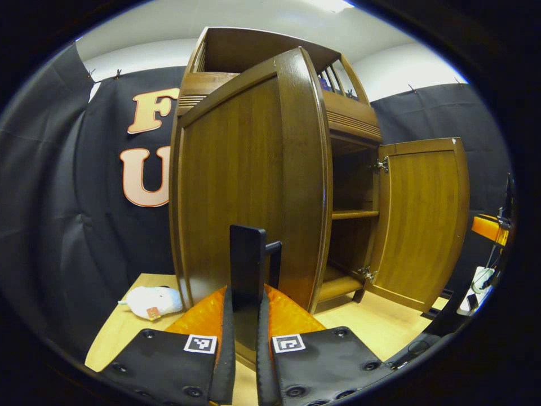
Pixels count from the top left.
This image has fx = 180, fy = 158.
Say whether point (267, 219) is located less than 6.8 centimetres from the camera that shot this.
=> No
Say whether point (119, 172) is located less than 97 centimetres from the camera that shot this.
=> Yes
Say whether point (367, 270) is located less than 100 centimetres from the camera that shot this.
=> Yes
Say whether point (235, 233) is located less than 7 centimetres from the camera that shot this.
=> No
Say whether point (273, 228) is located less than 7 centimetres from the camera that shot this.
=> No
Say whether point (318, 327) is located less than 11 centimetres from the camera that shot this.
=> Yes
